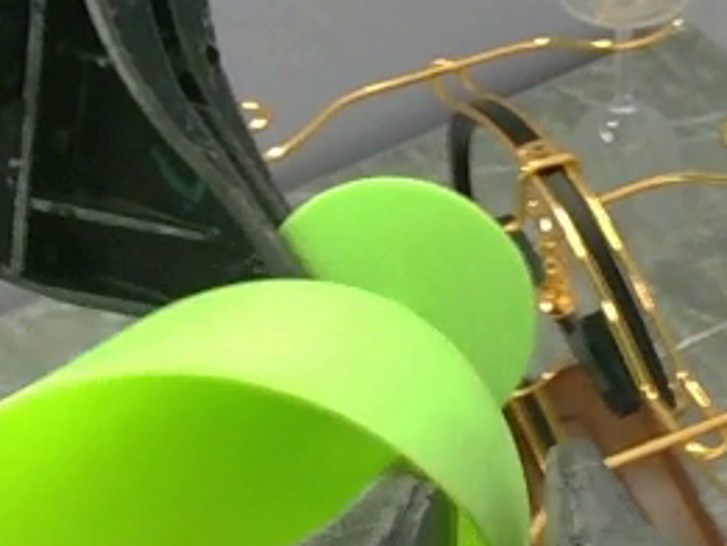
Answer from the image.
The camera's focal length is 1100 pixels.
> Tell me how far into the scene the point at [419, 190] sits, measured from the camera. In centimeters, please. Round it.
29
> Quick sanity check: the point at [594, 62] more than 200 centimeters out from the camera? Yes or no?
no
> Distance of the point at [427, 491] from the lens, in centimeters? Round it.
12
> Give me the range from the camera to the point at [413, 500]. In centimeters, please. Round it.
11
